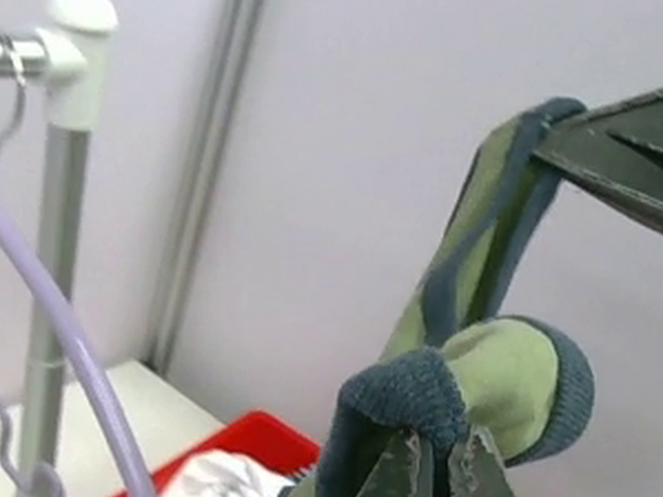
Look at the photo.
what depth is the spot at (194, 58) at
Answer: around 100.8 centimeters
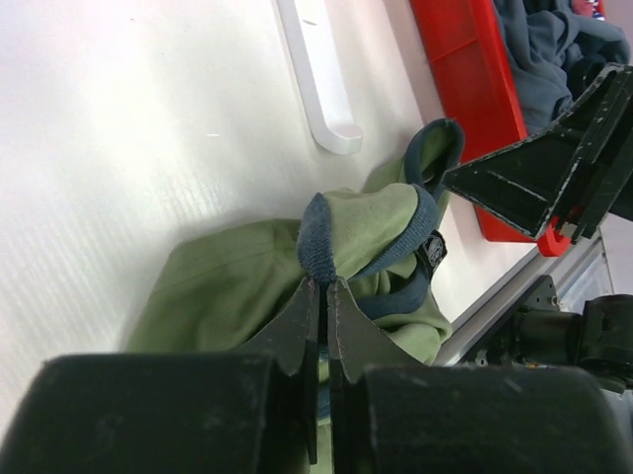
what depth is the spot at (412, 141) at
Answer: around 31.0 centimeters
